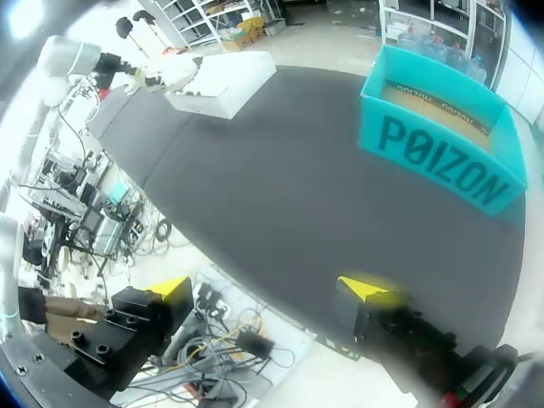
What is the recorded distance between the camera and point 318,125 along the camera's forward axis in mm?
494

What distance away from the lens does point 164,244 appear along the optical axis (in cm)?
146.5

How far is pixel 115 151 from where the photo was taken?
34.92 inches

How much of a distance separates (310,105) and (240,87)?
232mm

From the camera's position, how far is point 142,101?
41.39 inches

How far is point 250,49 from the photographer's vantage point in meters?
2.503

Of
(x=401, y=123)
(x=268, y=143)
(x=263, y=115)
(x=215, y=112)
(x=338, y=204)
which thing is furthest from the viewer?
(x=215, y=112)

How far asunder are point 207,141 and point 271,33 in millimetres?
3268

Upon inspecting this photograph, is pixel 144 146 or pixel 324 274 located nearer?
pixel 324 274

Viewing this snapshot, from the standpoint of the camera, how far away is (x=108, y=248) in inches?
59.16

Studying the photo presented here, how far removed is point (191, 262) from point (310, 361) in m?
1.035

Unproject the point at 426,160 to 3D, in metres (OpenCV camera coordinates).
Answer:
(0.316, -0.090, 0.317)

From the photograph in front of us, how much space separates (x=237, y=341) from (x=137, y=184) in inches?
36.56

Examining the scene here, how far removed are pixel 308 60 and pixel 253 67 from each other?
1932 mm

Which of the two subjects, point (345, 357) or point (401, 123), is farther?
point (345, 357)

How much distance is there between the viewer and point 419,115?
9.87 inches

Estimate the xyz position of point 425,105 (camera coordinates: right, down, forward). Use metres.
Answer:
(0.447, -0.288, 0.406)

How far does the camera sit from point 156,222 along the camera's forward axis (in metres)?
1.579

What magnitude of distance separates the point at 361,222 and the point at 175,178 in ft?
1.777

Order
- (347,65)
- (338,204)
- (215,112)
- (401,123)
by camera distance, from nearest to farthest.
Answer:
(401,123), (338,204), (215,112), (347,65)

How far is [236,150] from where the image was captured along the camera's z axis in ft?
1.790

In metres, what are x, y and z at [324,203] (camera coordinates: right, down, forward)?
(0.108, -0.001, 0.411)

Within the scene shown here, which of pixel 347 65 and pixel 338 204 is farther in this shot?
pixel 347 65
